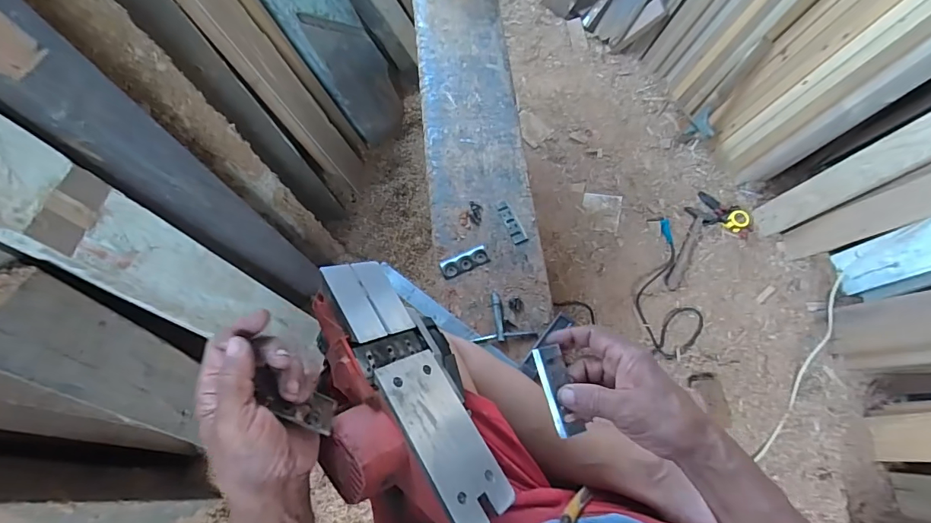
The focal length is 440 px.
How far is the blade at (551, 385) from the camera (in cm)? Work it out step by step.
Edges: (544, 346), (574, 435)
Physical size ≈ 8.8 cm
Size in the image = √((574 - 544)² + (435 - 346)²) = 94 px
Depth = focal length × physical size / size in the image = 440 × 8.8 / 94 = 41.2 cm
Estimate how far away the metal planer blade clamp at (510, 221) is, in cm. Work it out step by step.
Edges: (501, 202), (522, 243)
Physical size ≈ 7.9 cm
Size in the image = √((522 - 501)² + (243 - 202)²) = 46 px
Depth = focal length × physical size / size in the image = 440 × 7.9 / 46 = 75.6 cm
